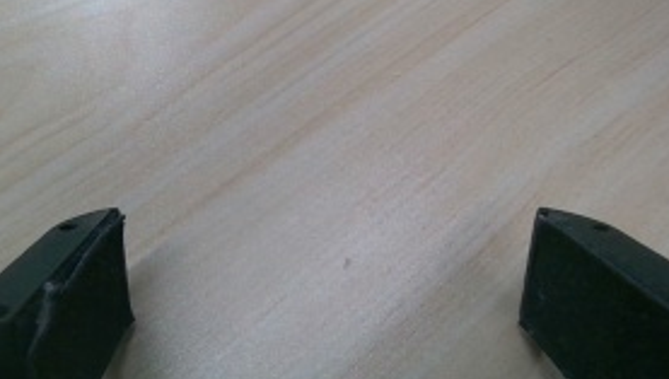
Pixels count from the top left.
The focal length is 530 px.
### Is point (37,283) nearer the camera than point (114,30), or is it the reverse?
point (37,283)

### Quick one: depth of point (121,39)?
about 13.8 cm

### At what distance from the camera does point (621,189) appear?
about 13.2 cm

